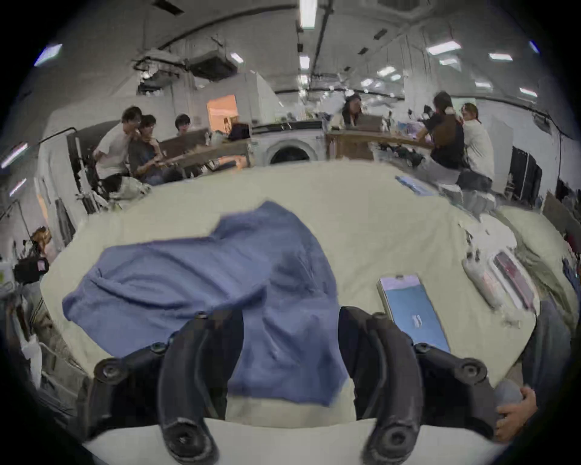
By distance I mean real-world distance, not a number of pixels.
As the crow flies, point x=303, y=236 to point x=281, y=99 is 316.0 inches.
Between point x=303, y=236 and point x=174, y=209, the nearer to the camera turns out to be point x=303, y=236.
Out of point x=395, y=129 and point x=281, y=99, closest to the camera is point x=395, y=129.
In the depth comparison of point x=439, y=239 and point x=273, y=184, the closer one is point x=439, y=239.
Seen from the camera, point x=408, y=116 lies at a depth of 129.0 inches.
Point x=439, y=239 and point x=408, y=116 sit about 208.3 inches from each other.
